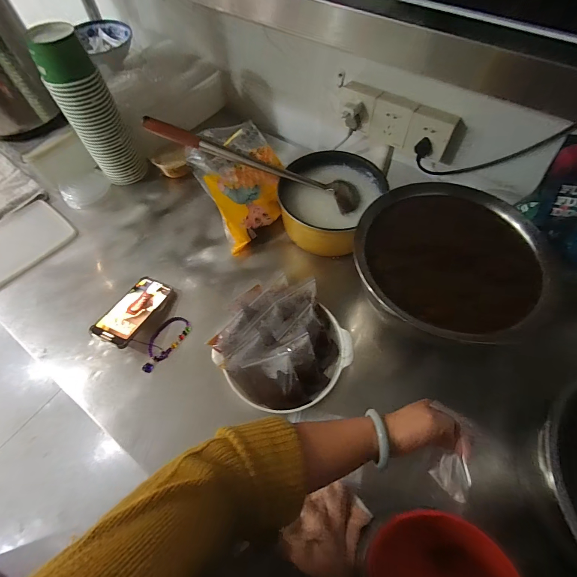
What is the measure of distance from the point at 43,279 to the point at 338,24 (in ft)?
2.754

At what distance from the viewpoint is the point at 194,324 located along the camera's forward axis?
62.6 cm

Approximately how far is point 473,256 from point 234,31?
0.792m

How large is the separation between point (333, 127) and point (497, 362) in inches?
25.87

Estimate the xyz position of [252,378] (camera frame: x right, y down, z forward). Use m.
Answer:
(-0.061, 0.153, 0.532)

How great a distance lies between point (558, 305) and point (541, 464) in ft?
0.951

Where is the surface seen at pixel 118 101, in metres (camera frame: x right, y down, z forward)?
(-0.432, -0.473, 0.794)

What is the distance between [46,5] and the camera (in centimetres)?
128.0

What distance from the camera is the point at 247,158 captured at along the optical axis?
66.7 centimetres

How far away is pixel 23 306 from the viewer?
647 millimetres

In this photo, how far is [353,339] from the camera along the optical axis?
0.697 m

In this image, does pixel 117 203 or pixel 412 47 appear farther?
pixel 117 203

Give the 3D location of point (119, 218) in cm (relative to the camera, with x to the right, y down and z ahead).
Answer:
(-42.5, -17.6, 78.9)

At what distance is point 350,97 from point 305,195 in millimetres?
260

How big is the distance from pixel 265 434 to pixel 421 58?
29.68 inches

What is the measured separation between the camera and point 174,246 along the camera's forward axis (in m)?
0.744

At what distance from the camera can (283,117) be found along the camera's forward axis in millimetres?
895

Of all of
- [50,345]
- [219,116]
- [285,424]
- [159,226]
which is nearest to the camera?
[285,424]

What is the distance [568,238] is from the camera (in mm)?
512

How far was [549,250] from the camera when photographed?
53.3 cm

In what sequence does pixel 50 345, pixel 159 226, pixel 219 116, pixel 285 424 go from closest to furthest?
1. pixel 285 424
2. pixel 50 345
3. pixel 159 226
4. pixel 219 116

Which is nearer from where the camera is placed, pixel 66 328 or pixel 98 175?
pixel 66 328

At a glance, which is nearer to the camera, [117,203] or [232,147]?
[232,147]
